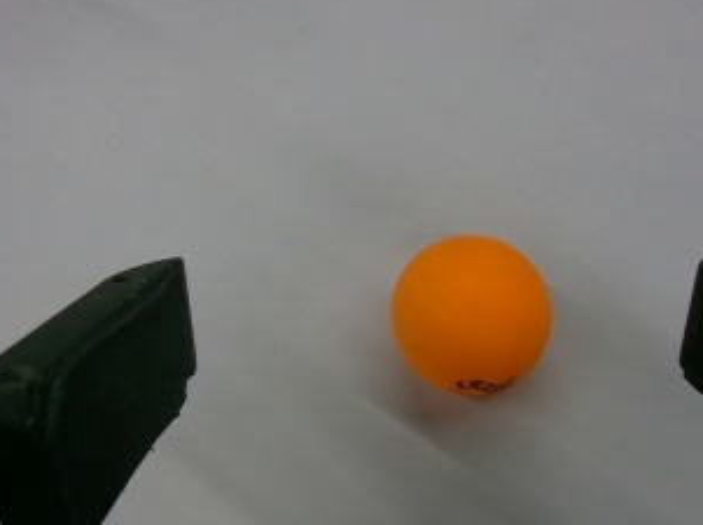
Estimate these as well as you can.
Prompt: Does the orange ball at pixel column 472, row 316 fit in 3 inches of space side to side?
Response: Yes

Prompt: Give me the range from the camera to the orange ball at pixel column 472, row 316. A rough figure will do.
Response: 11 centimetres

